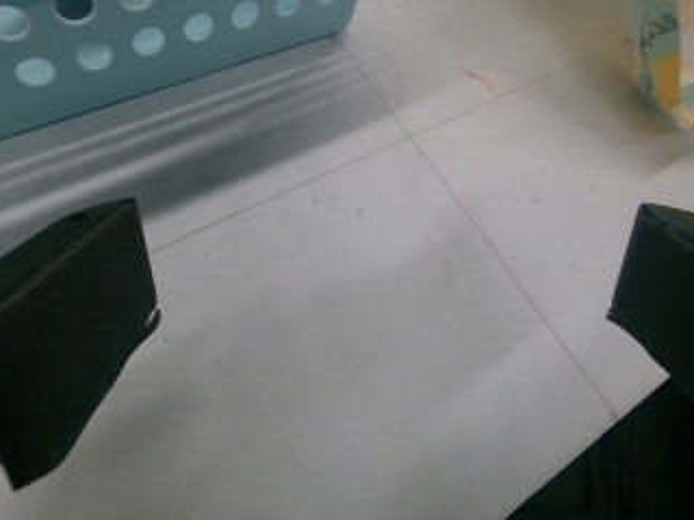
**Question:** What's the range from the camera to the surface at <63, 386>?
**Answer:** 7cm

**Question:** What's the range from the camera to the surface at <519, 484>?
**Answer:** 12cm

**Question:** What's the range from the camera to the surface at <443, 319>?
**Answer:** 14cm

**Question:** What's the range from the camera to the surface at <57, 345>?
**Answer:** 6cm

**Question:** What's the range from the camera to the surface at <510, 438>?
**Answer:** 13cm

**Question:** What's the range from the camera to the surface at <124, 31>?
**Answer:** 13cm

